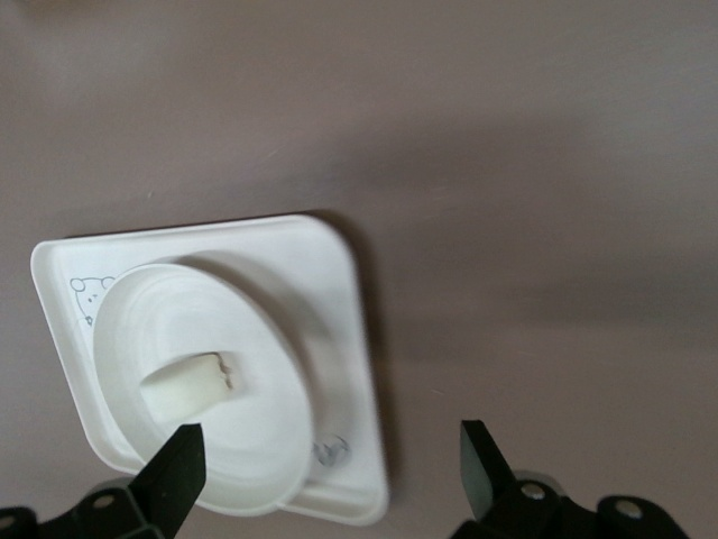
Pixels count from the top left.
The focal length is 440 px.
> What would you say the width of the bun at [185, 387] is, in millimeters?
44 millimeters
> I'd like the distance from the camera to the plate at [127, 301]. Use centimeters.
35.7 centimeters
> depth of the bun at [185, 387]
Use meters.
0.329 meters
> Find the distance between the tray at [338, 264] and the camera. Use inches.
10.5 inches
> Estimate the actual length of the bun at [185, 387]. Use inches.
2.5 inches
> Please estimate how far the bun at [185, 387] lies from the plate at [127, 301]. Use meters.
0.092 meters
